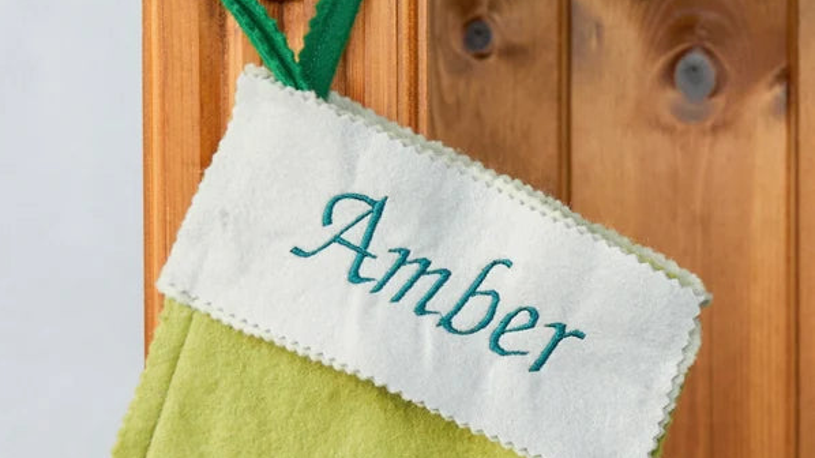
[request] Tell me the actual length of the white felt cuff. (Unit: inches) No need to be exact.
[reply] ~8 inches
[request] What is the depth value of the white felt cuff (inches)? No need to be exact.
[reply] ~25 inches
[request] What's the z-distance of the teal embroidery text from the camera (inches)? No need to be exact.
[reply] ~25 inches
